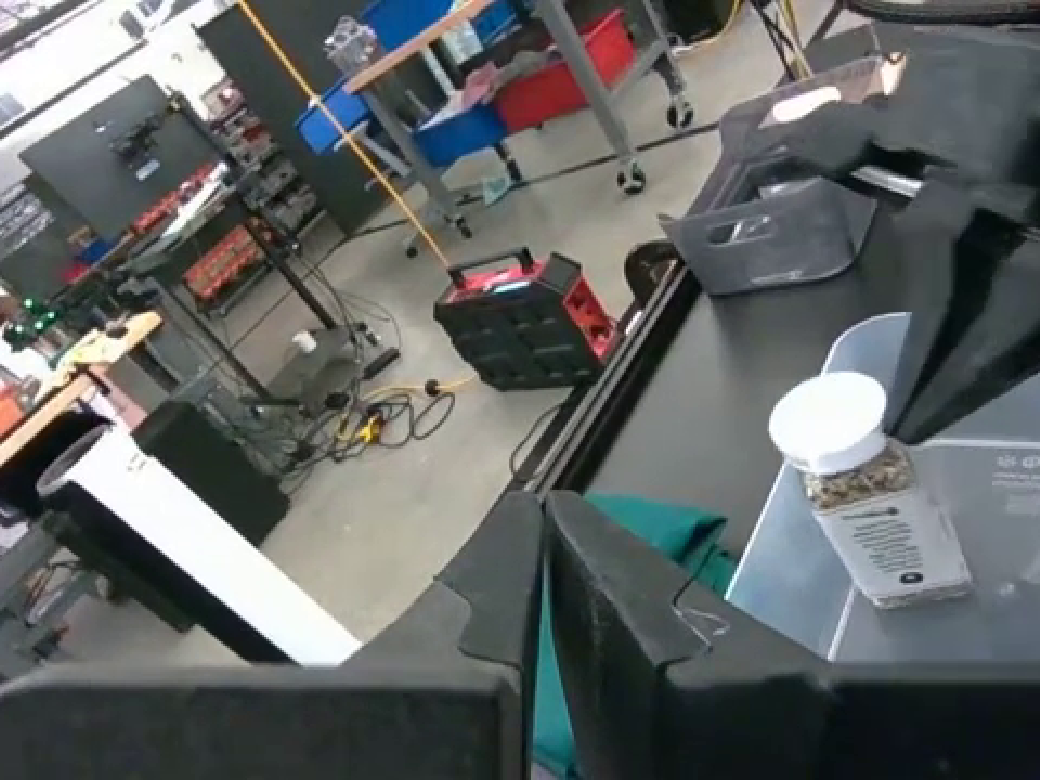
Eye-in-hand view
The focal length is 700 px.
**the white-lidded jar at (x=889, y=529), width
Tell me briefly.**
roughly 4.0 cm

**Estimate the distance between the camera and the white-lidded jar at (x=889, y=529). Tell me briefly.**
Maybe 28.6 cm.

